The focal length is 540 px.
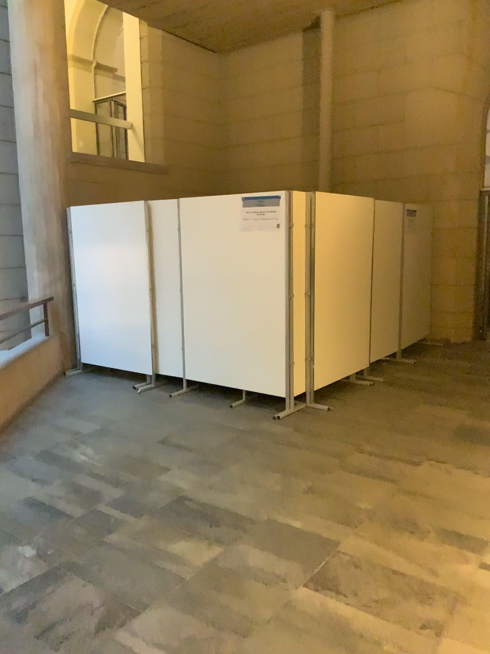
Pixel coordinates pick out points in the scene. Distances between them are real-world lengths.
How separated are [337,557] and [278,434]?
5.61ft

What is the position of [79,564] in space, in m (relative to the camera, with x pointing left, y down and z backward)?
(0.78, 1.16, -2.58)

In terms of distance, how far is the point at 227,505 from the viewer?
10.3 ft

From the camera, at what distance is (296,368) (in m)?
4.80

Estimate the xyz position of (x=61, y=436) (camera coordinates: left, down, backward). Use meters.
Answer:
(1.43, 0.92, -4.25)

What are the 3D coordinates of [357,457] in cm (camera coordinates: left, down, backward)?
(-79, 96, -378)

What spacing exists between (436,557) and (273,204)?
3039mm

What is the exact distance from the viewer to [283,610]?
223 centimetres

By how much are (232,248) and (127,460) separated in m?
2.10

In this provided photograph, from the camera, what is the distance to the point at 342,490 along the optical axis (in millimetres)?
3283

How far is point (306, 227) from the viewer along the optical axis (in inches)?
184

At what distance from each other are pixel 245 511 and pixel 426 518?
99 cm

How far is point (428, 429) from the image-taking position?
4266mm

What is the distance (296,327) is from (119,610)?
2.88 meters

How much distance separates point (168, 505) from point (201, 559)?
0.60 meters

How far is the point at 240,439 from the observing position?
4.19 meters

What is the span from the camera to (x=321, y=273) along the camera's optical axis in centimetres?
487

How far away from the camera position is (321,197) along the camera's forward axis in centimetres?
474
